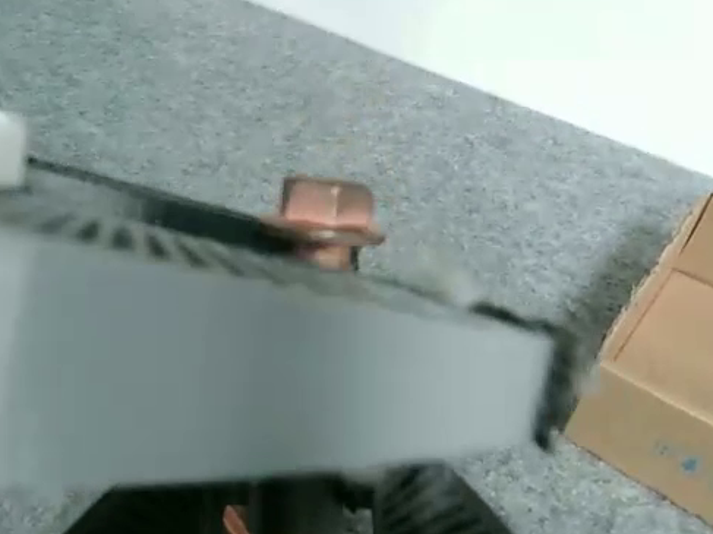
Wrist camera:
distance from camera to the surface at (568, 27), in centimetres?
46.6 cm

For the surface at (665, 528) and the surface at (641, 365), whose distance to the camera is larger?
the surface at (641, 365)

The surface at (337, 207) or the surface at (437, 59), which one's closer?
the surface at (337, 207)

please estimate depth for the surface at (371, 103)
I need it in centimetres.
49.6 cm

